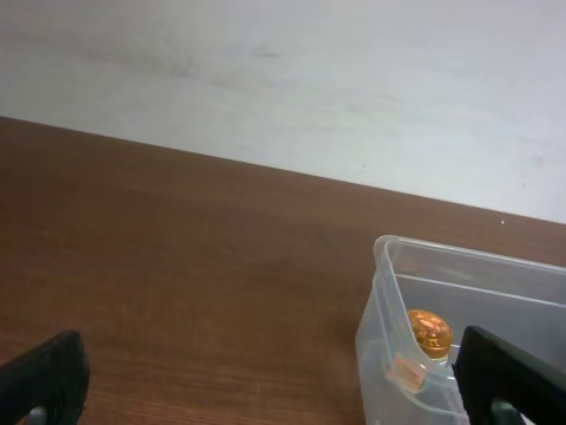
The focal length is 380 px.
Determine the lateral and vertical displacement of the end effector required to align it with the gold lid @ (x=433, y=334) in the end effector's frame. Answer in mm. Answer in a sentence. The in-plane displacement from the gripper axis to the gold lid @ (x=433, y=334) amounts to 118 mm right and 135 mm down.
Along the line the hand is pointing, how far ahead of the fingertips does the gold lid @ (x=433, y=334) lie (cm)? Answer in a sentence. Along the gripper's pointing direction, the gold lid @ (x=433, y=334) lies ahead of the fingertips by 14.6 cm.
